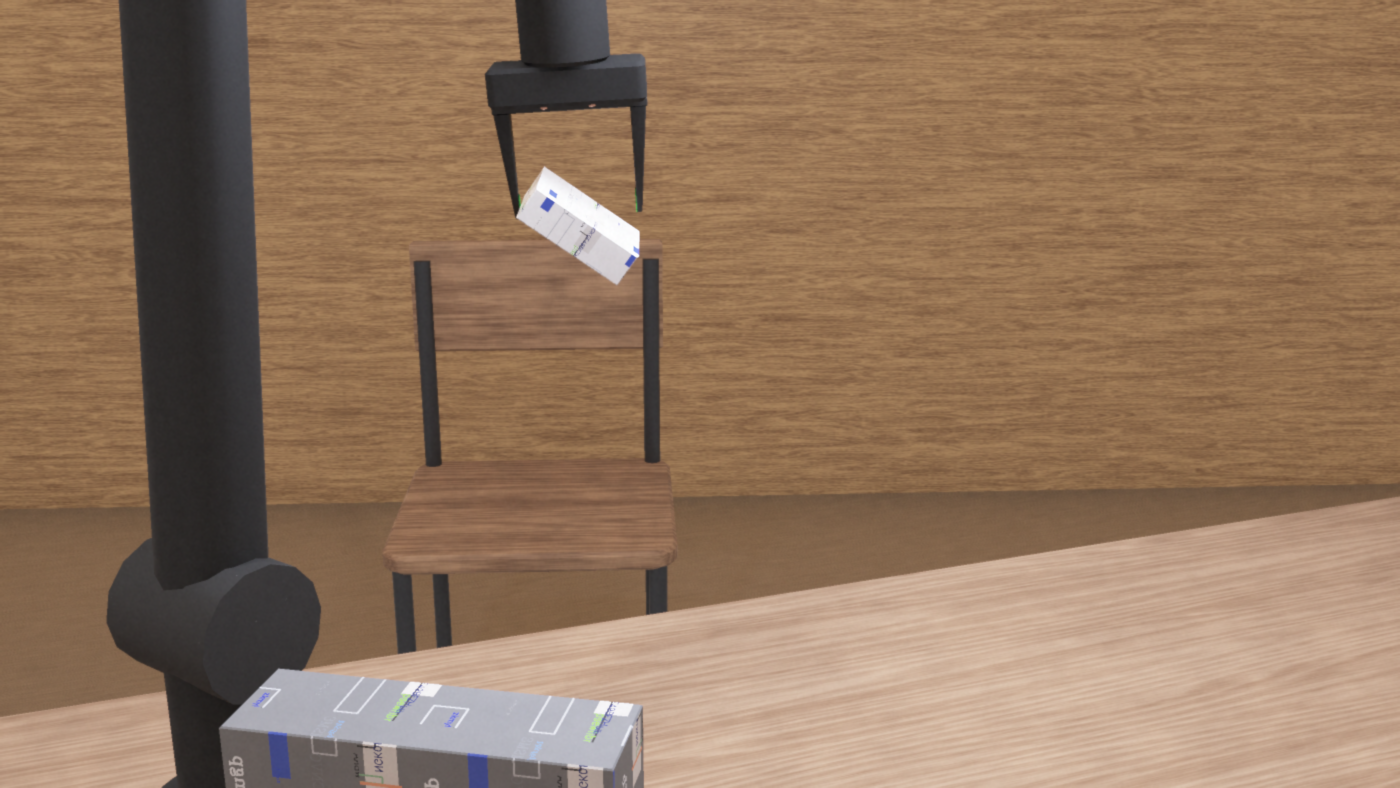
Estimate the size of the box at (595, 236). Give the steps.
Actual size ≈ 8.9 cm
Edges: (528, 191), (633, 261)
Apparent size = √((633 − 528)² + (261 − 191)²) = 126 px
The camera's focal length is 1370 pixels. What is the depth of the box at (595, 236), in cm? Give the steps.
Distance = focal length × actual size ÷ apparent size = 1370 × 8.9 ÷ 126 = 96.8 cm
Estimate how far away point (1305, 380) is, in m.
3.504
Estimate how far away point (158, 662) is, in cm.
77.5
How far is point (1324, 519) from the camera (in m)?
1.353
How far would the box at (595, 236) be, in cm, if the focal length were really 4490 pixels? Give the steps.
Distance = focal length × actual size ÷ apparent size = 4490 × 8.9 ÷ 126 = 317.2 cm
